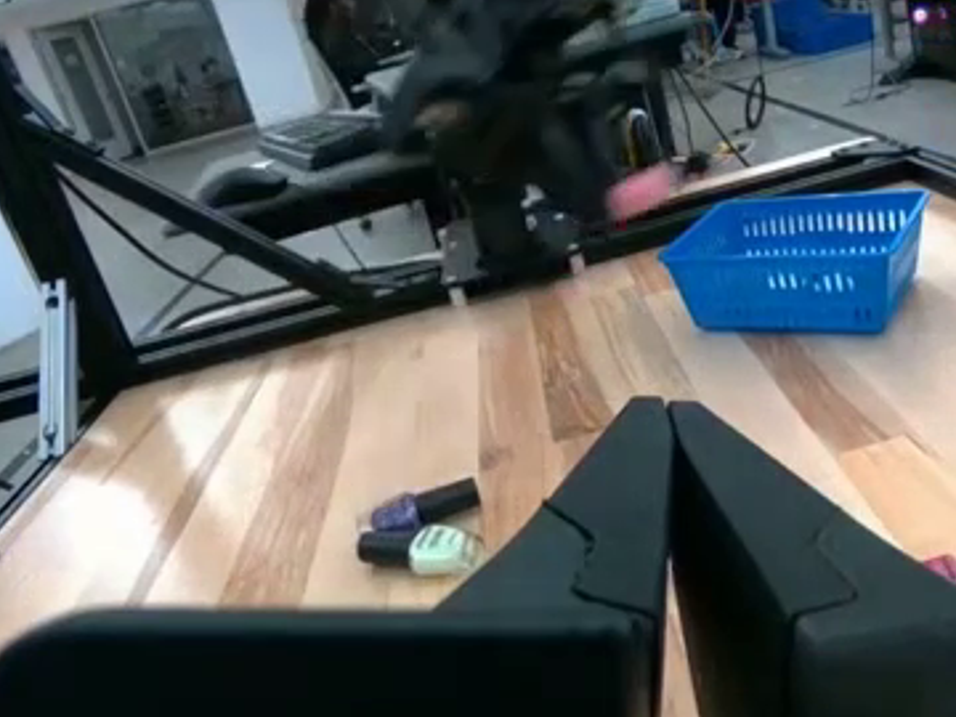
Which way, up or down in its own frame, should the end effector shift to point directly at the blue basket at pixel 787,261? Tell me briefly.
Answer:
The gripper should go down.
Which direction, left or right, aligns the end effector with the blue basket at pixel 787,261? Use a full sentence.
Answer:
To center on the blue basket at pixel 787,261, the arm must translate right.
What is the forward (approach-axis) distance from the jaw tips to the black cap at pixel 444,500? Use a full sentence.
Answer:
The along-axis distance from the fingertips to the black cap at pixel 444,500 works out to 27.7 centimeters.
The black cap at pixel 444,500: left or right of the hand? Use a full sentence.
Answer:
The lateral correction needed for the black cap at pixel 444,500 is to the left.
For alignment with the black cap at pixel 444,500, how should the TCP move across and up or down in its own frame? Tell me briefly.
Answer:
Go 8.5 centimeters left and 20.1 centimeters down.
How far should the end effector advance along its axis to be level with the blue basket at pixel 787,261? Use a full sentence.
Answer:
The approach depth from the fingertips to the blue basket at pixel 787,261 is about 39.8 centimeters.
